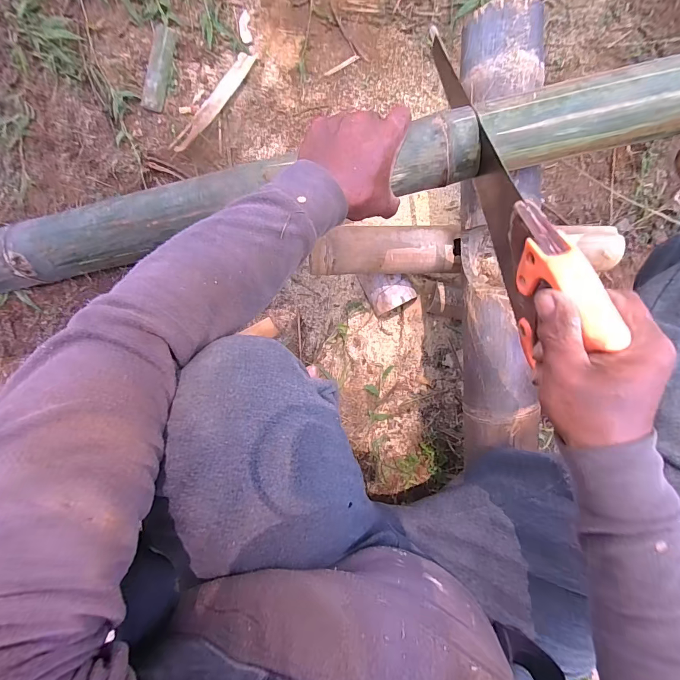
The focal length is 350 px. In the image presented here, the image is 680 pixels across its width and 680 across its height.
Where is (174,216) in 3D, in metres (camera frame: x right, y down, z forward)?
(-0.181, -0.135, 0.380)

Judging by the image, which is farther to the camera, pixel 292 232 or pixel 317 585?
pixel 292 232

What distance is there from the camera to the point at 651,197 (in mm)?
600

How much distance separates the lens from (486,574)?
1.162ft

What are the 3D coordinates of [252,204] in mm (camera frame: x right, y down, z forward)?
(-71, -110, 283)

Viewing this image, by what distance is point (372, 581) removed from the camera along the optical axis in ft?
0.872

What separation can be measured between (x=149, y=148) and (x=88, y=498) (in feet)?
2.097

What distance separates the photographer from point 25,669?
0.378ft

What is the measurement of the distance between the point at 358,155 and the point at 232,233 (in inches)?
5.66

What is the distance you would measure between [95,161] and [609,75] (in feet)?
2.442

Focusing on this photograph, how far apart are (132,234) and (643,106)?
54.3cm

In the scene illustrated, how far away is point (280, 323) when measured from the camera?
0.607m

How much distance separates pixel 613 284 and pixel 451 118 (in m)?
0.457

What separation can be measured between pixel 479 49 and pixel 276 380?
469 millimetres

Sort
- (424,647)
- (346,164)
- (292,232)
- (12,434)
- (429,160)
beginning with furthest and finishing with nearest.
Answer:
1. (429,160)
2. (346,164)
3. (292,232)
4. (424,647)
5. (12,434)

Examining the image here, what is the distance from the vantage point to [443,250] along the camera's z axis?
0.503 metres

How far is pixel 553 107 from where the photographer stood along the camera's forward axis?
341mm

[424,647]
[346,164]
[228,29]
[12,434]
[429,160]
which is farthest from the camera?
[228,29]

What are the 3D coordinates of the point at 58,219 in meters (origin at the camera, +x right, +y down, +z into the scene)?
(-0.322, -0.138, 0.398)

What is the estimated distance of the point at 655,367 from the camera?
0.214 m

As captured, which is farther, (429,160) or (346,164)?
(429,160)

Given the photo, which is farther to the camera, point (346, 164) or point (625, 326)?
point (346, 164)

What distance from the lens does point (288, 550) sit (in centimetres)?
24.1
